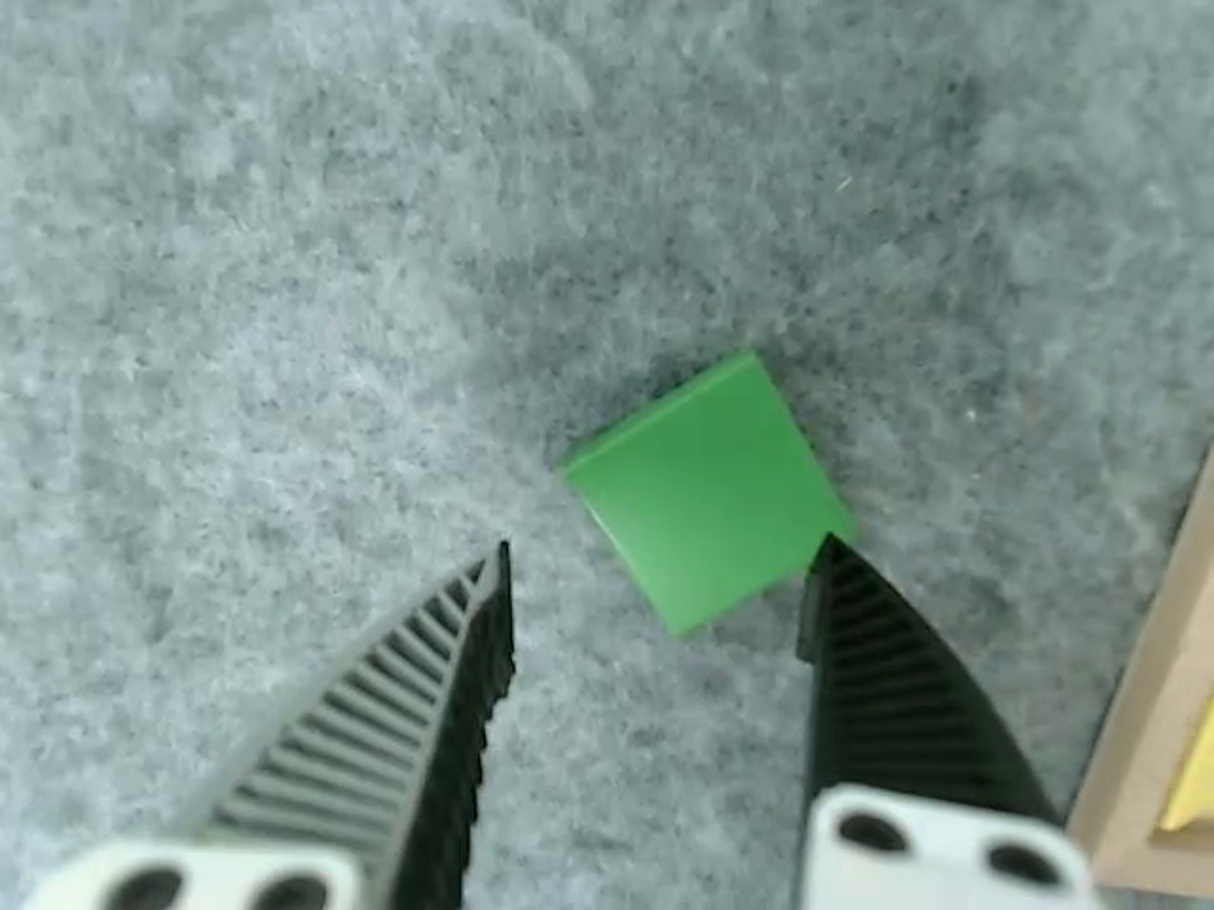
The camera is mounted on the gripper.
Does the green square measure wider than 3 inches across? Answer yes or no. No.
